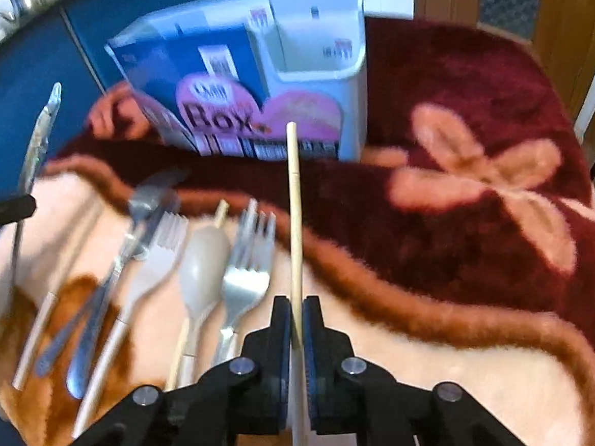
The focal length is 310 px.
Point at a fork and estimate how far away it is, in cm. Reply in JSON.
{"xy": [245, 282], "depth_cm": 16.7}
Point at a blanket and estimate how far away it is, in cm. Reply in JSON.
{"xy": [458, 253], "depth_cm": 16.2}
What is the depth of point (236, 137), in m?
0.221
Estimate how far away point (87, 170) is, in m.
0.272
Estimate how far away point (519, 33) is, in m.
0.852
